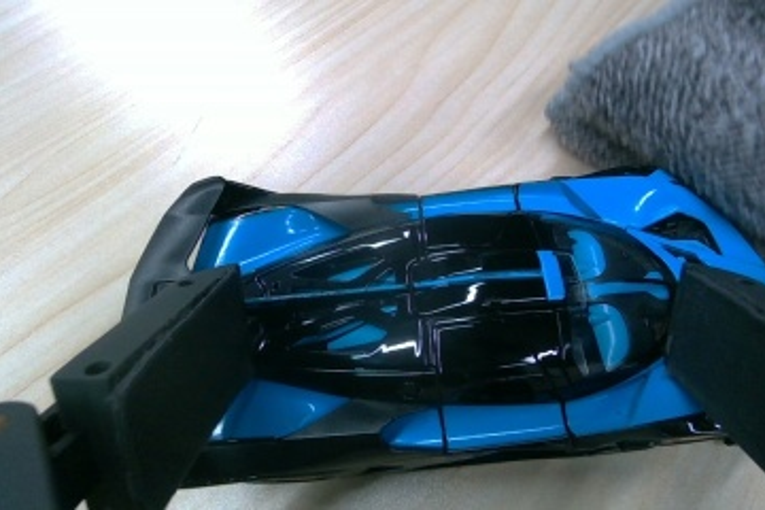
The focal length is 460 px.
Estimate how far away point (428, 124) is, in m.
0.162
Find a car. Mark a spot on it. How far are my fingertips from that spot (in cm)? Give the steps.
Where the fingertips would meet: pixel (451, 285), depth ≈ 11.4 cm
Car: pixel (460, 311), depth ≈ 9.4 cm
Forward = object depth - fingertip depth = 9.4 - 11.4 = -2.0 cm
Right of the fingertips ≈ 0.0 cm
Down from the fingertips ≈ 0.4 cm
Total distance = √(forward² + right² + down²) = √((-2.0)² + 0.0² + 0.4²) = 2.0 cm
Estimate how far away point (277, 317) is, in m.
0.088
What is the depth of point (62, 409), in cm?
5.6
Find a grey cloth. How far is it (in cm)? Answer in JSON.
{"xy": [717, 92], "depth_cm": 12.1}
